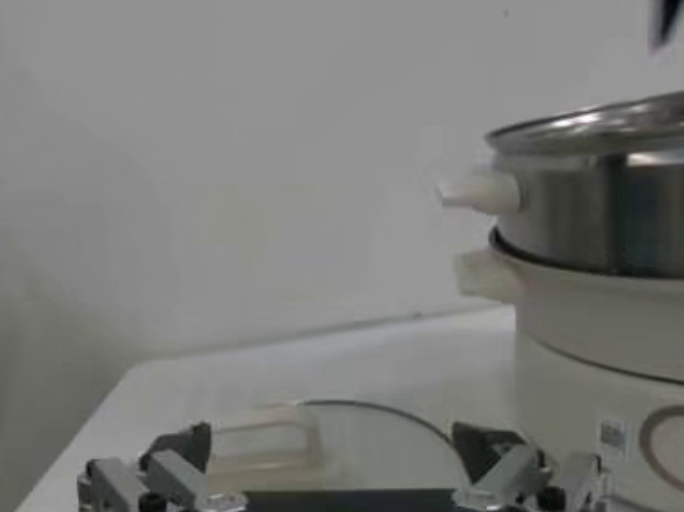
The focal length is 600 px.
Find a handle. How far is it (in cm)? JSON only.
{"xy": [485, 192], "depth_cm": 37.3}
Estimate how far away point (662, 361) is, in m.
0.306
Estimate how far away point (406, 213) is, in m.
0.701
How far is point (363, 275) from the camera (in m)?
0.724
